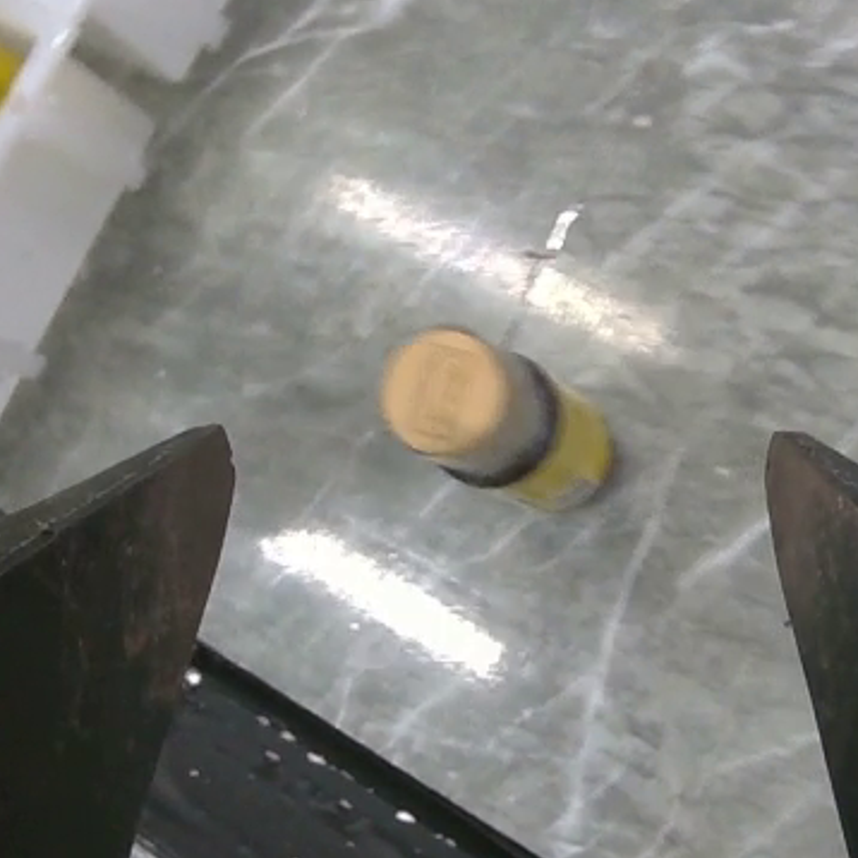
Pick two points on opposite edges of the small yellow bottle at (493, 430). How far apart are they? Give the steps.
Physical size ~ 3.3 cm
Opposite edges: (470, 482), (526, 360)
Size in pixels = sqrt((526 - 470)**2 + (482 - 360)**2) = 134 px
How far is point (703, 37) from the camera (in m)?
0.368
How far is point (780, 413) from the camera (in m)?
0.334
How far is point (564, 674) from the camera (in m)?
0.330
